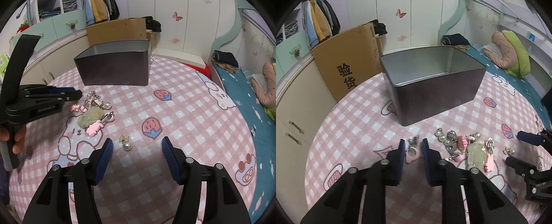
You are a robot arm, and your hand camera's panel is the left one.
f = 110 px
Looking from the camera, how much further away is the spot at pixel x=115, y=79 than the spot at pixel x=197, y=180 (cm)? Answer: 14
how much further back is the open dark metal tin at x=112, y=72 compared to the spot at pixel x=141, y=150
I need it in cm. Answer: 6
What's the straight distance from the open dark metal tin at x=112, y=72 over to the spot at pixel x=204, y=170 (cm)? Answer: 19
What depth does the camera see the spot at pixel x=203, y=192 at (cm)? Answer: 8
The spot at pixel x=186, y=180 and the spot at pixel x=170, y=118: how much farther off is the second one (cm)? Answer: 9
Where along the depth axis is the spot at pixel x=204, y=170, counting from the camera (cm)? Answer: 6
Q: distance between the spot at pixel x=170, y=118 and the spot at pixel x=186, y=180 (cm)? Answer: 10
